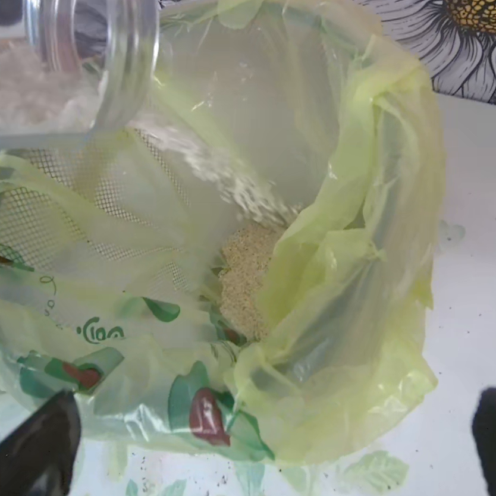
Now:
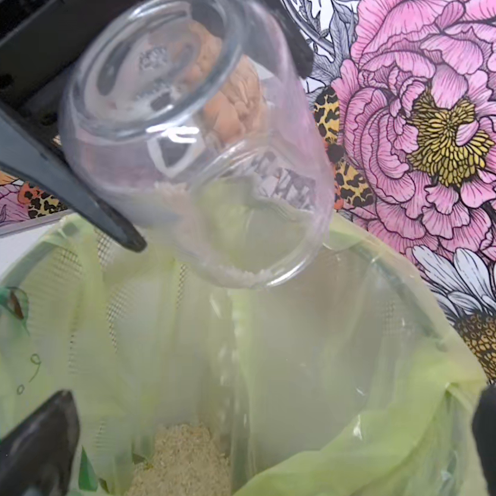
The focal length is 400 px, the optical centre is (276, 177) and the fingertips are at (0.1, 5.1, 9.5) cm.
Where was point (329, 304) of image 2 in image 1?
[276, 74]
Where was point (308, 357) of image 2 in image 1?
[286, 127]
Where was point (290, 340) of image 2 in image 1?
[265, 124]
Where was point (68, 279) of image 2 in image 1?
[35, 207]
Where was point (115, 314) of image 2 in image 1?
[111, 199]
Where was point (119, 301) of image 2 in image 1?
[107, 188]
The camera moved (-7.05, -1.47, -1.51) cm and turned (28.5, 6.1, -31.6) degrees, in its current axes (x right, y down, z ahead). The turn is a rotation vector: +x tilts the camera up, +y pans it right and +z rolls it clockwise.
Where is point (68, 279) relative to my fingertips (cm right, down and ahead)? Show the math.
Match in image 1: (35, 207)
Lens distortion: small
Without the rotation = (35, 207) rotated by (-28.5, -6.1, 31.6) degrees = (-84, 252)
Disparity in x = -84 − 68 = -152 px
Pixels from centre = -84 − 276 = -360 px
Depth = (focal length × move right − pixels from centre × move ahead) / disparity = (400 × (-7.05) − (-360) × (-1.51)) / (-152) = (-2820 − 543.6) / (-152) = -3363.6 / (-152) = 22.1 cm
Right of the camera ≈ -11.5 cm
Down from the camera ≈ 5.2 cm
From the fingertips = (right, down, depth) − fingertips = (-11.5, 5.2, 22.1) − (0.1, 5.1, 9.5) = (-11.6, 0.1, 12.6) cm
Between the fingers? no
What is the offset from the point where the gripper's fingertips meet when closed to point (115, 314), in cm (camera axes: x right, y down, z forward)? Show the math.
Match in image 1: (111, 199)
Lens distortion: small
Without the rotation = (111, 199) rotated by (-28.5, -6.1, 31.6) degrees = (-4, 292)
Disparity in x = -4 − 115 = -119 px
Pixels from centre = -4 − 276 = -280 px
Depth = (focal length × move right − pixels from centre × move ahead) / disparity = (400 × (-7.05) − (-280) × (-1.51)) / (-119) = (-2820 − 422.8) / (-119) = -3242.8 / (-119) = 27.3 cm
Right of the camera ≈ -11.0 cm
Down from the camera ≈ 8.7 cm
From the fingertips = (right, down, depth) − fingertips = (-11.0, 8.7, 27.3) − (0.1, 5.1, 9.5) = (-11.1, 3.6, 17.8) cm
Between the fingers? no
